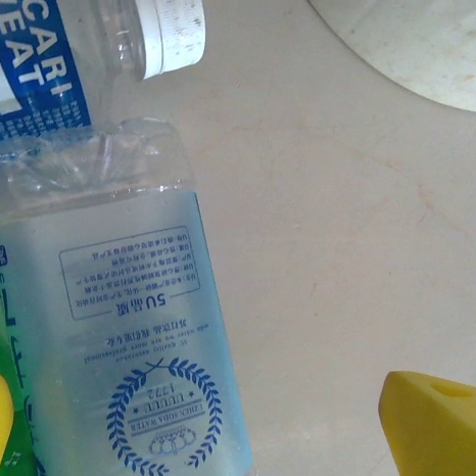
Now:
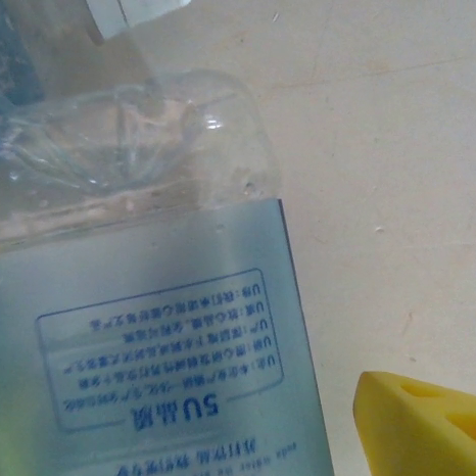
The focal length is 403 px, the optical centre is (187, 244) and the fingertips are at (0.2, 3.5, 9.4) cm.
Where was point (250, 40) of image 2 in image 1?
[221, 96]
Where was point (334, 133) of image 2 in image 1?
[271, 161]
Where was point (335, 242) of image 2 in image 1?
[269, 234]
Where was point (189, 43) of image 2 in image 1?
[179, 92]
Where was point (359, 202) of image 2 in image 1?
[285, 208]
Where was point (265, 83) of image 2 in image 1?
[230, 124]
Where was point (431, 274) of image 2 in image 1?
[328, 258]
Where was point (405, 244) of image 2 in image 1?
[312, 238]
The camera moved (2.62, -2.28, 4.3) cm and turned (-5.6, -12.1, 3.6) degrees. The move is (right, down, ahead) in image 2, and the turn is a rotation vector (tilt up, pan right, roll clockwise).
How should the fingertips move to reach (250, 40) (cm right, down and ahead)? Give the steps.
Same point in image 1: (221, 96)
Lens distortion: small
Without the rotation = (221, 96) rotated by (5.6, 12.1, -3.6) degrees = (301, 37)
Shift in x = 301 - 250 = 51 px
Pixels from centre = 301 - 187 = 114 px
Depth = (focal length * move right - pixels from centre * move ahead) / shift = (403 * 2.62 - 114 * 4.3) / 51 = (1055.86 - 490.2) / 51 = 565.66 / 51 = 11.1 cm
Right of the camera = (x - centre x) * depth / focal length = (250 - 187) * 11.1 / 403 = 1.7 cm
Down from the camera = (y - centre y) * depth / focal length = (40 - 244) * 11.1 / 403 = -5.6 cm
Offset = (right, down, depth) - fingertips = (1.7, -5.6, 11.1) - (0.2, 3.5, 9.4) = (1.5, -9.1, 1.7) cm
Between the fingers? no
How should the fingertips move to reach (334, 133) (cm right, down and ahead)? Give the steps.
Same point in image 1: (271, 161)
Lens distortion: small
Without the rotation = (271, 161) rotated by (5.6, 12.1, -3.6) degrees = (362, 103)
Shift in y = 103 - 133 = -30 px
Pixels from centre = 103 - 244 = -141 px
Depth = (focal length * move down - pixels from centre * move ahead) / shift = (403 * (-2.28) - (-141) * 4.3) / (-30) = (-918.84 - (-606.3)) / (-30) = -312.54 / (-30) = 10.4 cm
Right of the camera = (x - centre x) * depth / focal length = (334 - 187) * 10.4 / 403 = 3.8 cm
Down from the camera = (y - centre y) * depth / focal length = (133 - 244) * 10.4 / 403 = -2.9 cm
Offset = (right, down, depth) - fingertips = (3.8, -2.9, 10.4) - (0.2, 3.5, 9.4) = (3.6, -6.4, 1.0) cm
Between the fingers? no
